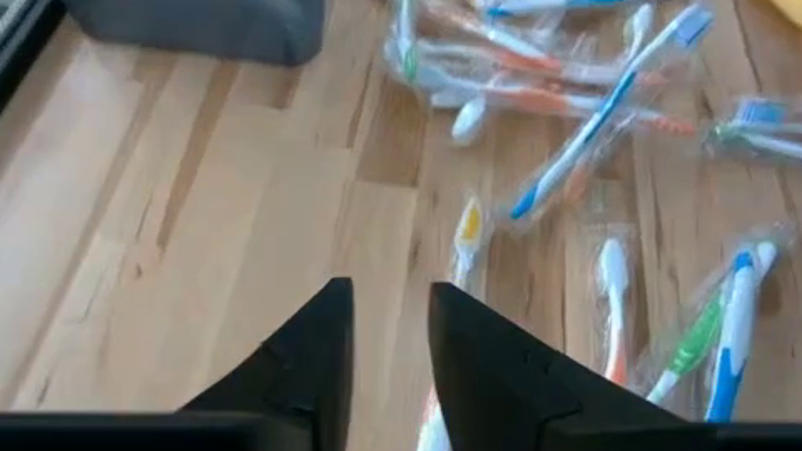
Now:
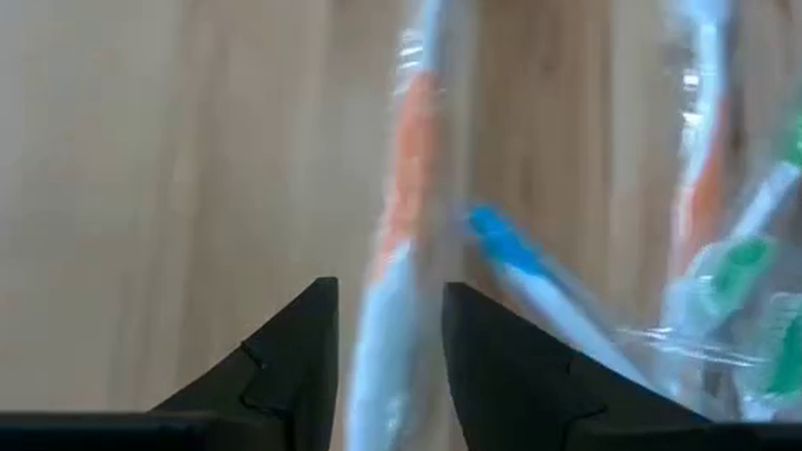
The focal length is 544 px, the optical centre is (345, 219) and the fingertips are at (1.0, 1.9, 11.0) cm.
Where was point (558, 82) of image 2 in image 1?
[531, 318]
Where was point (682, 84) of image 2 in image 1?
[603, 322]
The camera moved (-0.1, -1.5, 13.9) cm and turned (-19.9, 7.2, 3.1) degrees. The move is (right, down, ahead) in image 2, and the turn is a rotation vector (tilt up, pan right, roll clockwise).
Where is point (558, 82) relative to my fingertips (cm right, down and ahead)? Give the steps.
Same point in image 1: (531, 318)
Lens distortion: small
Corrected for the turn = (531, 318) rotated by (19.9, -7.2, -3.1) degrees = (457, 119)
Disparity in x = 457 - 558 = -101 px
Pixels from centre = 457 - 345 = 112 px
Depth = (focal length × move right - pixels from centre × move ahead) / disparity = (544 × (-0.1) - 112 × 13.9) / (-101) = (-54.4 - 1556.8) / (-101) = -1611.2 / (-101) = 16.0 cm
Right of the camera = (x - centre x) × depth / focal length = (558 - 345) × 16.0 / 544 = 6.3 cm
Down from the camera = (y - centre y) × depth / focal length = (82 - 219) × 16.0 / 544 = -4.0 cm
From the fingertips = (right, down, depth) - fingertips = (6.3, -4.0, 16.0) - (1.0, 1.9, 11.0) = (5.3, -5.9, 5.0) cm
Is that point where the fingertips would close? no
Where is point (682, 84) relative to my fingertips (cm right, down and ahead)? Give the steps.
Same point in image 1: (603, 322)
Lens distortion: small
Corrected for the turn = (603, 322) rotated by (19.9, -7.2, -3.1) degrees = (523, 119)
Disparity in x = 523 - 682 = -159 px
Pixels from centre = 523 - 345 = 178 px
Depth = (focal length × move right - pixels from centre × move ahead) / disparity = (544 × (-0.1) - 178 × 13.9) / (-159) = (-54.4 - 2474.2) / (-159) = -2528.6 / (-159) = 15.9 cm
Right of the camera = (x - centre x) × depth / focal length = (682 - 345) × 15.9 / 544 = 9.8 cm
Down from the camera = (y - centre y) × depth / focal length = (84 - 219) × 15.9 / 544 = -3.9 cm
From the fingertips = (right, down, depth) - fingertips = (9.8, -3.9, 15.9) - (1.0, 1.9, 11.0) = (8.8, -5.8, 4.9) cm
Is that point where the fingertips would close? no
